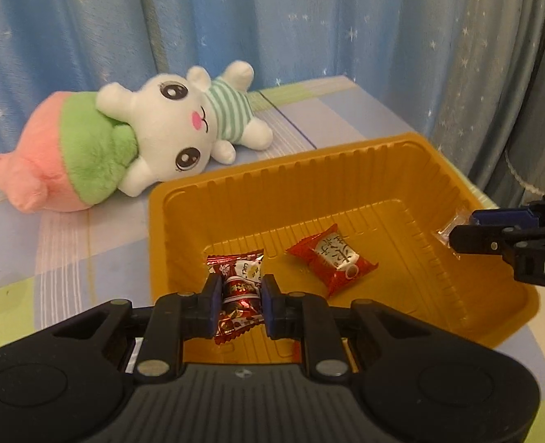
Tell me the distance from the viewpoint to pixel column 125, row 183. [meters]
Pixel column 125, row 183 lies at roughly 0.305 meters from the camera.

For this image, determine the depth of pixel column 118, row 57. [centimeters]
The range from the camera to pixel column 118, row 57 is 36.0 centimeters.

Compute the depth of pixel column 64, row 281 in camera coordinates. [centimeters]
The distance between the lens and pixel column 64, row 281 is 25.9 centimeters.

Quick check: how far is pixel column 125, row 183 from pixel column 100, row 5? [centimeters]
A string stretched from pixel column 125, row 183 to pixel column 100, row 5 would measure 26.2 centimeters.

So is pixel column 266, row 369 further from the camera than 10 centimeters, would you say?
no

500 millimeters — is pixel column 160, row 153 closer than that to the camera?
yes

